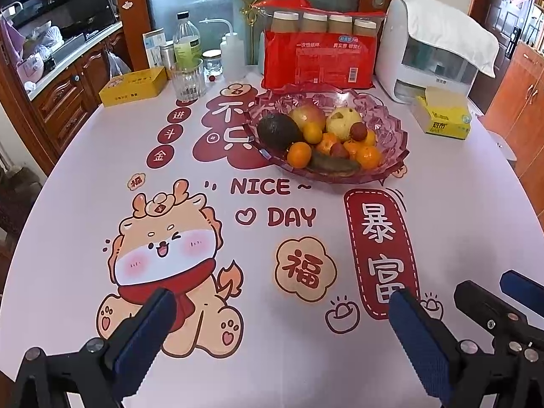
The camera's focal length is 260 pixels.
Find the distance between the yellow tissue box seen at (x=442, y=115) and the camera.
~47.6 centimetres.

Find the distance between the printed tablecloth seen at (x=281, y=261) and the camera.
~33.4 centimetres.

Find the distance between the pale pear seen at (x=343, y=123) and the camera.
~41.1 centimetres.

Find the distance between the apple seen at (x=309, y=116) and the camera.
~41.3 centimetres.

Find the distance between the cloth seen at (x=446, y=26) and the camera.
~36.5 centimetres.

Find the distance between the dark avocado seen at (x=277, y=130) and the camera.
~35.9 centimetres.

